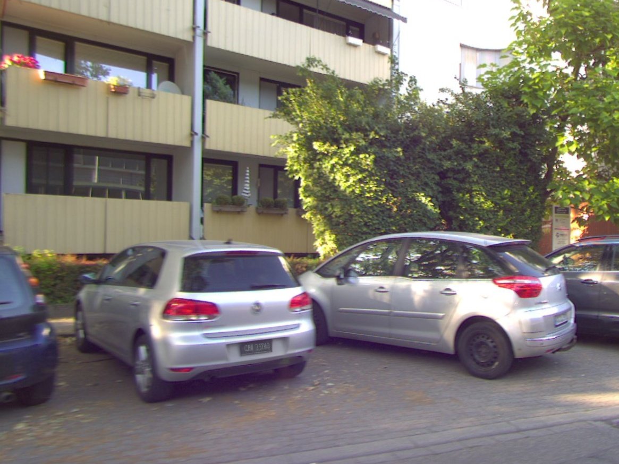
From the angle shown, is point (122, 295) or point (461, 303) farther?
point (461, 303)

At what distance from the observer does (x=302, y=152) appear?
11794mm

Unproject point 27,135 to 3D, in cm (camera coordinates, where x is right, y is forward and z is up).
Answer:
(-714, 1436, 237)

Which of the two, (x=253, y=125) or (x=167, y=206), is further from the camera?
(x=253, y=125)

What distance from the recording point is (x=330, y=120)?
1139cm

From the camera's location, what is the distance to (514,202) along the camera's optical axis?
12.6m

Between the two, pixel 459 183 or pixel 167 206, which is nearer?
pixel 459 183

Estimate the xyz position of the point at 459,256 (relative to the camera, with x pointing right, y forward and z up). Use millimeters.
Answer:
(1802, 6103, -276)

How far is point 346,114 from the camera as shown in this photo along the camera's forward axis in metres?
11.4

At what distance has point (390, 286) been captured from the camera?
669cm

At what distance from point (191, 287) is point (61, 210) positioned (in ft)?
31.1

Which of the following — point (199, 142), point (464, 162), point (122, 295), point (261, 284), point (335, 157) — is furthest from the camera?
point (199, 142)

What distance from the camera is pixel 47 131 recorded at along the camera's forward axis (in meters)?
14.5

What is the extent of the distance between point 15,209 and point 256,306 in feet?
31.6

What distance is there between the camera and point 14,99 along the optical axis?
12530 millimetres

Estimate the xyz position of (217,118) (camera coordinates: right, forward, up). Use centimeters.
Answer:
(-250, 1496, 304)

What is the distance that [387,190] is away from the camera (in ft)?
37.8

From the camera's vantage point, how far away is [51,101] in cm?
1291

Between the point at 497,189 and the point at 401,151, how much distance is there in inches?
106

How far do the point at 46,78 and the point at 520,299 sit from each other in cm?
1180

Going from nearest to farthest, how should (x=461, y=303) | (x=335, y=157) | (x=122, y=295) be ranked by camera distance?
(x=122, y=295) → (x=461, y=303) → (x=335, y=157)

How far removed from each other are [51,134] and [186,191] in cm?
364

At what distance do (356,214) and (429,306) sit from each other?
5.15 m
